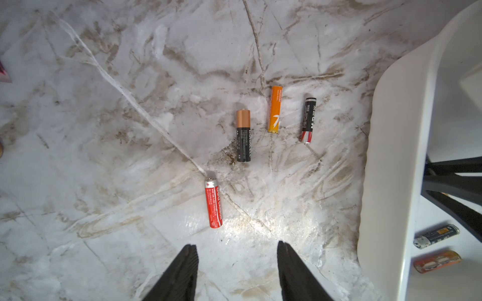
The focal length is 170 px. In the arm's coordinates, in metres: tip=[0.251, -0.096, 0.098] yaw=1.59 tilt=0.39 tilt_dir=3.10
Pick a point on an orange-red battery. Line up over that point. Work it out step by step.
Orange-red battery: pixel (213, 200)
Where the gripper would land: (236, 198)
Error right in the picture ≈ -0.024 m
Error up in the picture ≈ 0.002 m
Picture right, in the arm's axes = (cos(yaw), sin(yaw)) = (cos(1.59), sin(1.59)) = (-0.019, 1.000)
Picture up, in the arm's axes = (-sin(yaw), cos(yaw)) = (-1.000, -0.019)
Move = error right × picture right + error up × picture up = -0.024 × (-0.019, 1.000) + 0.002 × (-1.000, -0.019) = (-0.002, -0.024) m
Target = tip + move = (0.251, -0.096) + (-0.002, -0.024) = (0.249, -0.120) m
Length of the move = √((-0.002)² + (-0.024)²) = 0.024 m
Lined up before the move (within 0.02 m)? 0.024 ≥ 0.02, so no
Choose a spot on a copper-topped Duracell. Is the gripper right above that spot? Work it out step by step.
Copper-topped Duracell: pixel (243, 118)
Where the gripper would land: (236, 198)
Error right in the picture ≈ 0.008 m
Error up in the picture ≈ 0.080 m
Picture right, in the arm's axes = (cos(yaw), sin(yaw)) = (cos(1.59), sin(1.59)) = (-0.019, 1.000)
Picture up, in the arm's axes = (-sin(yaw), cos(yaw)) = (-1.000, -0.019)
Move = error right × picture right + error up × picture up = 0.008 × (-0.019, 1.000) + 0.080 × (-1.000, -0.019) = (-0.080, 0.006) m
Target = tip + move = (0.251, -0.096) + (-0.080, 0.006) = (0.171, -0.090) m
Length of the move = √((-0.080)² + 0.006²) = 0.080 m
Lined up (within 0.02 m)? 0.080 ≥ 0.02, so no
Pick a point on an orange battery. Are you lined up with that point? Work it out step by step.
Orange battery: pixel (277, 89)
Where the gripper would land: (236, 198)
Error right in the picture ≈ 0.040 m
Error up in the picture ≈ 0.106 m
Picture right, in the arm's axes = (cos(yaw), sin(yaw)) = (cos(1.59), sin(1.59)) = (-0.019, 1.000)
Picture up, in the arm's axes = (-sin(yaw), cos(yaw)) = (-1.000, -0.019)
Move = error right × picture right + error up × picture up = 0.040 × (-0.019, 1.000) + 0.106 × (-1.000, -0.019) = (-0.107, 0.038) m
Target = tip + move = (0.251, -0.096) + (-0.107, 0.038) = (0.144, -0.058) m
Length of the move = √((-0.107)² + 0.038²) = 0.114 m
Lined up (within 0.02 m)? 0.114 ≥ 0.02, so no
